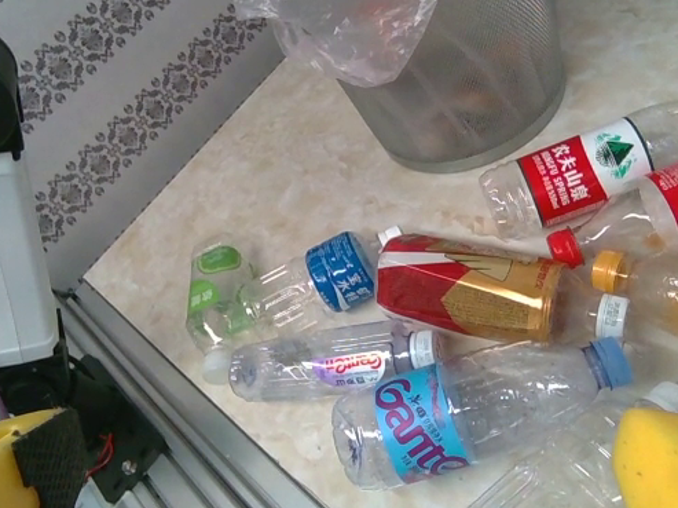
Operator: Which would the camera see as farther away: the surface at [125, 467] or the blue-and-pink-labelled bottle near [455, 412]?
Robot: The surface at [125, 467].
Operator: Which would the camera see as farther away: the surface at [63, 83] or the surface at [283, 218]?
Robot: The surface at [63, 83].
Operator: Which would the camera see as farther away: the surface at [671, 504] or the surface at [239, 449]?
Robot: The surface at [239, 449].
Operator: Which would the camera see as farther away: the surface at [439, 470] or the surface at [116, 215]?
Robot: The surface at [116, 215].
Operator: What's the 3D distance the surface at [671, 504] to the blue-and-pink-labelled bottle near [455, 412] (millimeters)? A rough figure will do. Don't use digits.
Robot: Two hundred seventy-three millimetres.
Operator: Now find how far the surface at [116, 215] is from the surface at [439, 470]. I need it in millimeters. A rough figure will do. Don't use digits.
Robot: Six hundred seventy-five millimetres.
